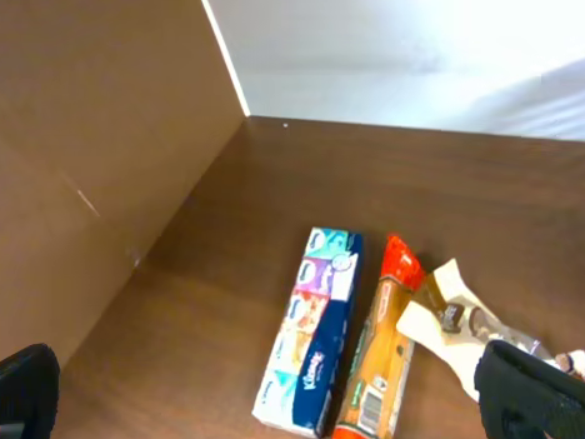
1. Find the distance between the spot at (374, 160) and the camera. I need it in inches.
29.1in
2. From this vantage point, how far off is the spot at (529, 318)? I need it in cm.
49.8cm
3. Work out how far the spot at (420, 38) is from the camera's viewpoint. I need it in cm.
64.0cm
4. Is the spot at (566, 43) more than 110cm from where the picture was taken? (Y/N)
N
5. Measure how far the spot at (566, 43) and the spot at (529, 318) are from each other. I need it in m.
0.380m
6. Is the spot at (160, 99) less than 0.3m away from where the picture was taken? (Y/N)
N
